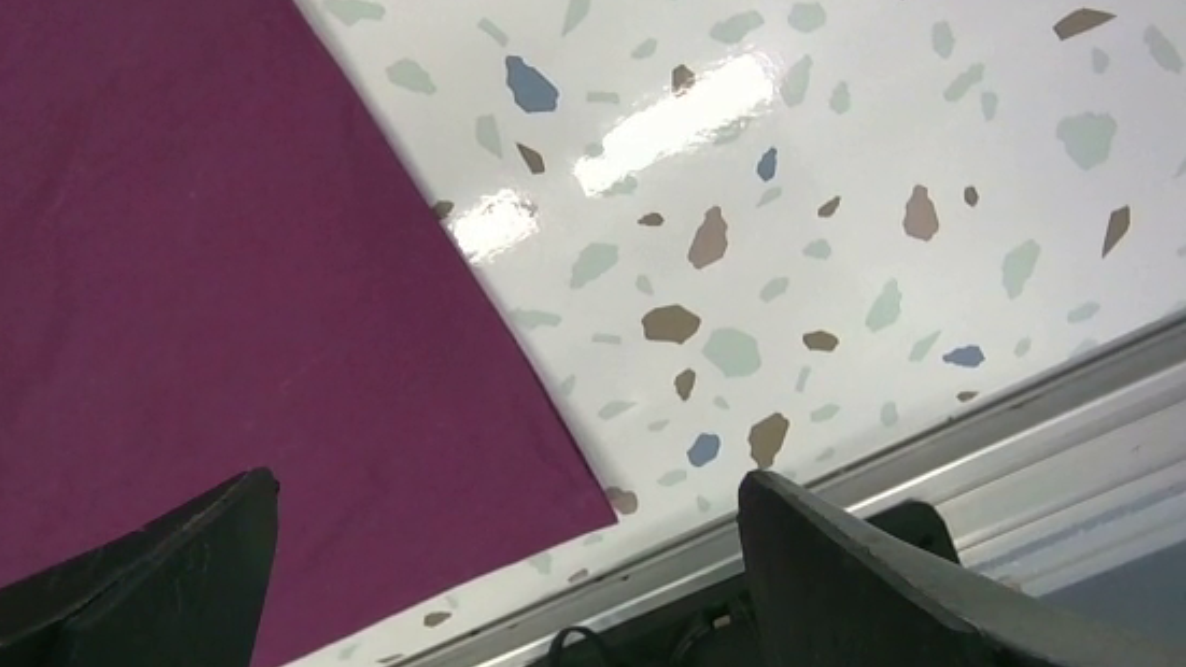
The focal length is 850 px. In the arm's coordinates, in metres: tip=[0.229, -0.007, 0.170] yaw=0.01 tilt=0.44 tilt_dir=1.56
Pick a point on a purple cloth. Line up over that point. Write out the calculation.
Purple cloth: at (132, 263)
Going straight down, the gripper lands at: (506, 243)
Offset right in the image ≈ -0.131 m
Offset up in the image ≈ -0.006 m
Image right, in the arm's axes = (cos(yaw), sin(yaw)) = (cos(0.01), sin(0.01)) = (1.000, 0.010)
Image up, in the arm's axes = (-sin(yaw), cos(yaw)) = (-0.010, 1.000)
Move = offset right × image right + offset up × image up = -0.131 × (1.000, 0.010) + (-0.006) × (-0.010, 1.000) = (-0.131, -0.007) m
New position = tip + move = (0.229, -0.007) + (-0.131, -0.007) = (0.098, -0.014) m
Distance to move = √((-0.131)² + (-0.007)²) = 0.131 m
Lined up already (within 0.02 m)? 0.131 ≥ 0.02, so no
